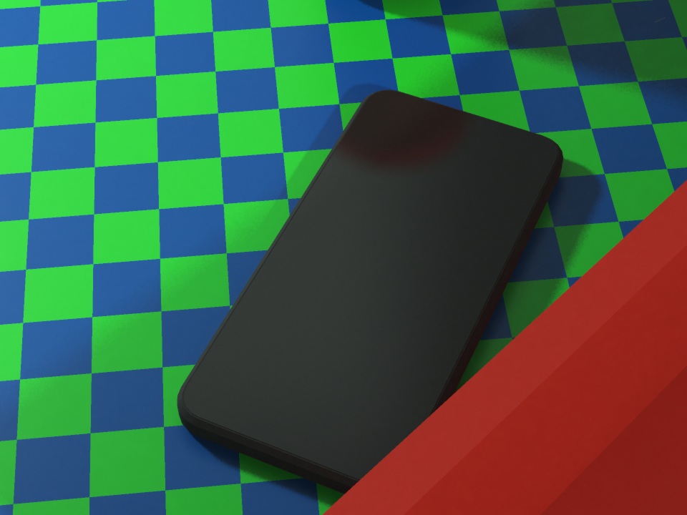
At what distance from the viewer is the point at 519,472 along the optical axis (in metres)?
0.34

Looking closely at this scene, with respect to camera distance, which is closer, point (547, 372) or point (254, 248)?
point (547, 372)

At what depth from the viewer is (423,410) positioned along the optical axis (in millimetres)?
390

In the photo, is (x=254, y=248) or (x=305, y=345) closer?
(x=305, y=345)

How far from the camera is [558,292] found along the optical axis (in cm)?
42.5

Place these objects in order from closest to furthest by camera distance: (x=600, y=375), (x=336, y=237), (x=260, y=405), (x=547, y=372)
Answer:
(x=547, y=372) < (x=600, y=375) < (x=260, y=405) < (x=336, y=237)

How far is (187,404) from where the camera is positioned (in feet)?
1.28

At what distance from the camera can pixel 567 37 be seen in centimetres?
49.7

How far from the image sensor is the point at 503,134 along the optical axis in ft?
1.50

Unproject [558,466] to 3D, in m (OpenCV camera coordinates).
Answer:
(0.054, 0.053, 0.362)

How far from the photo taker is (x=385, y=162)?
1.471ft

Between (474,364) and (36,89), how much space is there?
0.18 m

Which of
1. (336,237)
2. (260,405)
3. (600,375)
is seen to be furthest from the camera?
(336,237)

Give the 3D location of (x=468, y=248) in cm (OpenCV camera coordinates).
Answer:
(3.7, -0.3, 42.6)

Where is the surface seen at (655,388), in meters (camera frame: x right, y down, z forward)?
(0.085, 0.036, 0.392)

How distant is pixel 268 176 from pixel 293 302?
59mm

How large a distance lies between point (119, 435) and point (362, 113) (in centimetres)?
13.5

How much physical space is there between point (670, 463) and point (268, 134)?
0.557ft

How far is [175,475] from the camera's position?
0.39 metres

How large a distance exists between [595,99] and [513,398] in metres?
0.19

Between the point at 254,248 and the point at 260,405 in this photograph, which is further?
the point at 254,248

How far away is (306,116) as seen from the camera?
1.553 feet
